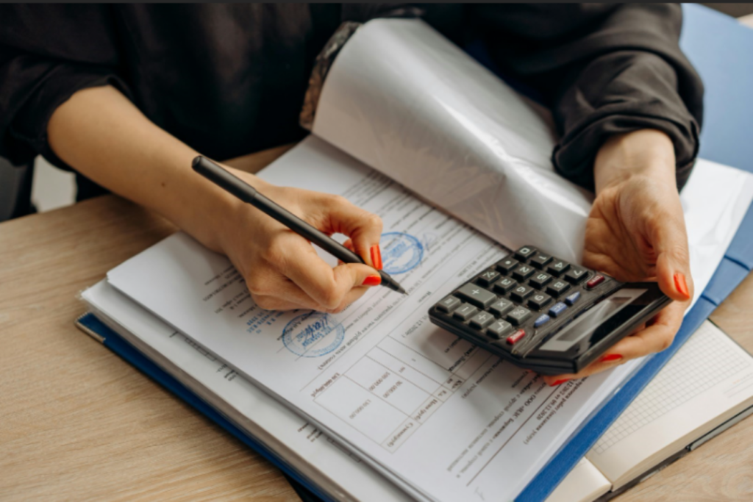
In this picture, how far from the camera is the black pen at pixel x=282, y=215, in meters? 0.424 m.
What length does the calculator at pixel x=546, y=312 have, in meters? 0.127 m.
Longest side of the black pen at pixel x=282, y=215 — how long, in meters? 0.136 m.
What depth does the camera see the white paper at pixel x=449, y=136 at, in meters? 0.502 m.
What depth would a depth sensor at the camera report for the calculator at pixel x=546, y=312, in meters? 0.415 m.
